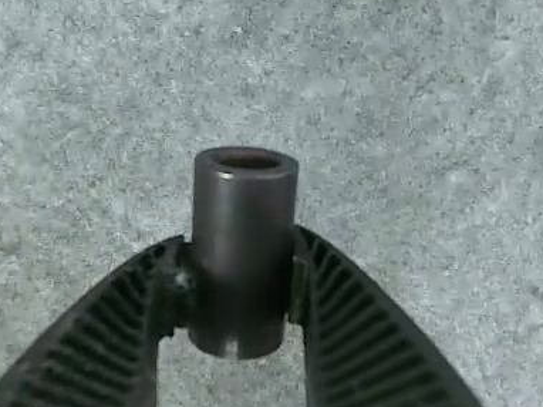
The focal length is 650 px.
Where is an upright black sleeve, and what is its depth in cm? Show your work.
Position in the image: (242, 239)
Opposite edges: (189, 250), (291, 255)
Apparent size = √((291 − 189)² + (255 − 250)²) = 102 px
True size ≈ 1.9 cm
Distance = focal length × true size / apparent size = 650 × 1.9 / 102 = 12.1 cm
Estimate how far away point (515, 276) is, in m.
0.24
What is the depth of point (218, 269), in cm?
11.7
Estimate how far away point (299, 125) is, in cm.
23.0
